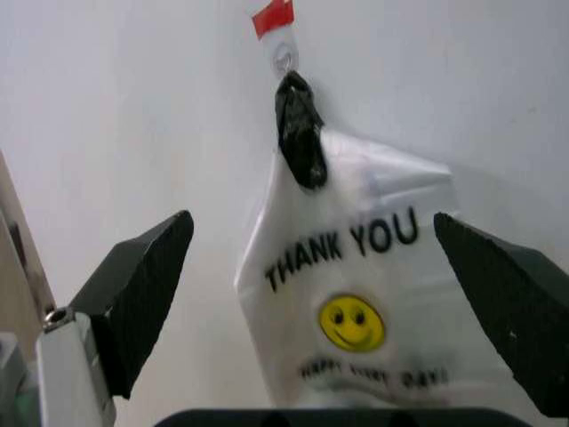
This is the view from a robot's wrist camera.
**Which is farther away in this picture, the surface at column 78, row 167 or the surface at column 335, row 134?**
The surface at column 78, row 167.

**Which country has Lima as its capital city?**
Peru

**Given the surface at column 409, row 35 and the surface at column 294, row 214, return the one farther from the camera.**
The surface at column 294, row 214.

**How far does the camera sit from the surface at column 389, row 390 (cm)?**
35.3cm.

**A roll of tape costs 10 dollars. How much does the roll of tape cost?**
The roll of tape costs 10 dollars.

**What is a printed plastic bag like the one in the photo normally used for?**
It is normally used for carrying shopping or takeaway food.

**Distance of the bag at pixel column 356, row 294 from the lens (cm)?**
36.9cm.

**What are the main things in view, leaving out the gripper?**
A white plastic bag with printing, a black wrapping at its top, and red tape on a pale surface

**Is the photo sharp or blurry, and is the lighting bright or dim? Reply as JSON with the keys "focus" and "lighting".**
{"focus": "blurry", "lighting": "dim"}

